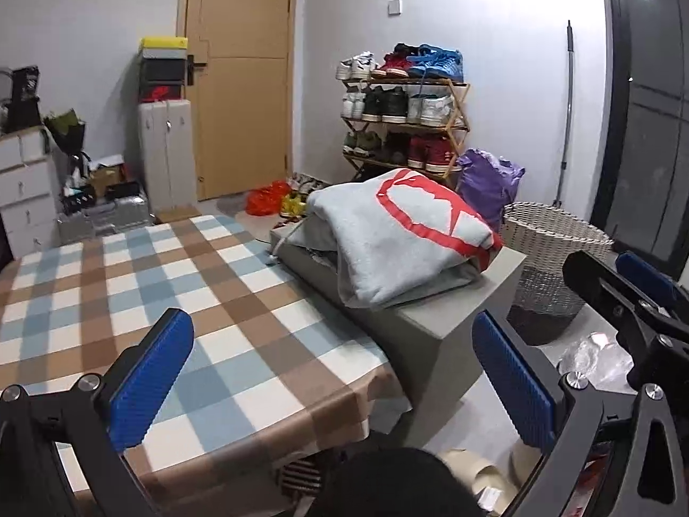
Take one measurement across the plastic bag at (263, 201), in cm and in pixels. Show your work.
Physical size ≈ 28.4 cm
Endpoints: (246, 209), (289, 192)
Apparent size = √((289 − 246)² + (209 − 192)²) = 46 px
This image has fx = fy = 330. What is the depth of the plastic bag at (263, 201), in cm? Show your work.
Distance from the camera = focal length × physical size ÷ apparent size = 330 × 28.4 ÷ 46 = 203.7 cm
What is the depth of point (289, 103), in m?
2.283
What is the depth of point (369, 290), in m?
0.408
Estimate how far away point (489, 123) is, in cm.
132.7
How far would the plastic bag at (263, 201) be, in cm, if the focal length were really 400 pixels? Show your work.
Distance from the camera = focal length × physical size ÷ apparent size = 400 × 28.4 ÷ 46 = 247.0 cm
